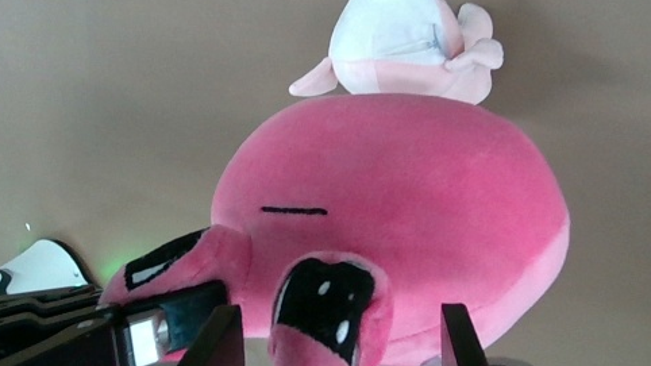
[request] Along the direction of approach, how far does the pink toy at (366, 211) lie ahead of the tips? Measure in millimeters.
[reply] 34 millimeters ahead.
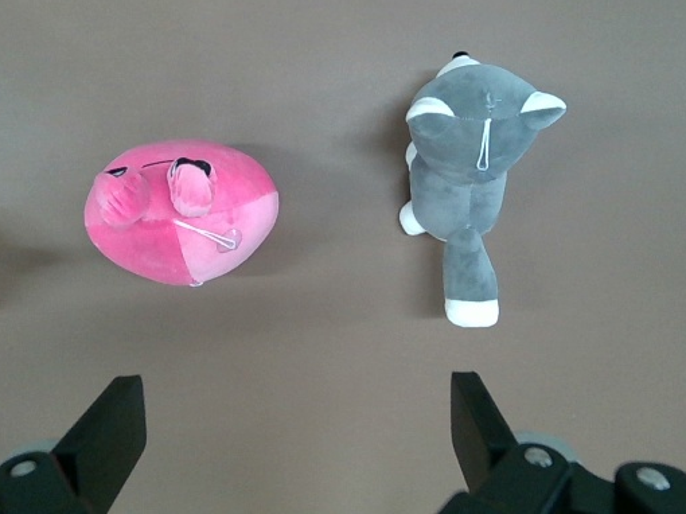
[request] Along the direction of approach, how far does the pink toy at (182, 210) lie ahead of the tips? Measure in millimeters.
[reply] 273 millimeters ahead.
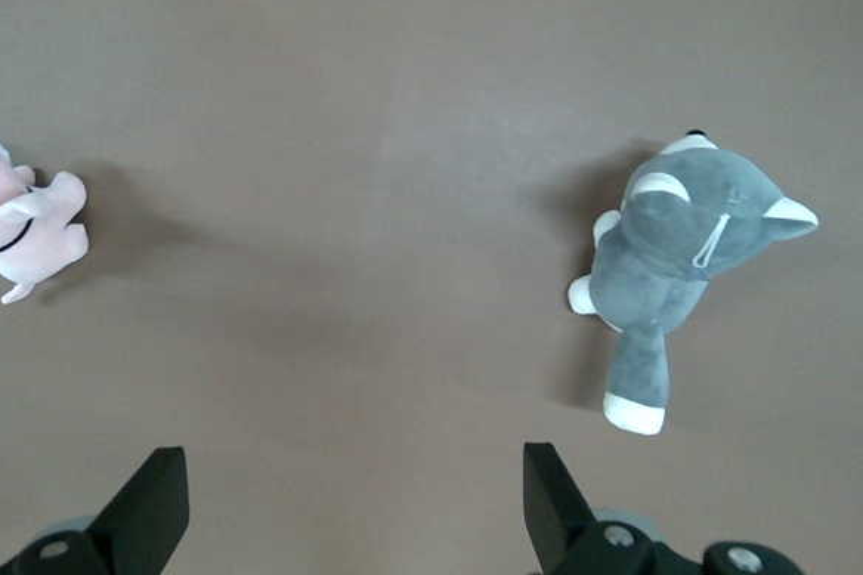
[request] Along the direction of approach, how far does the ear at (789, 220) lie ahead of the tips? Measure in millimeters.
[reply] 276 millimeters ahead.
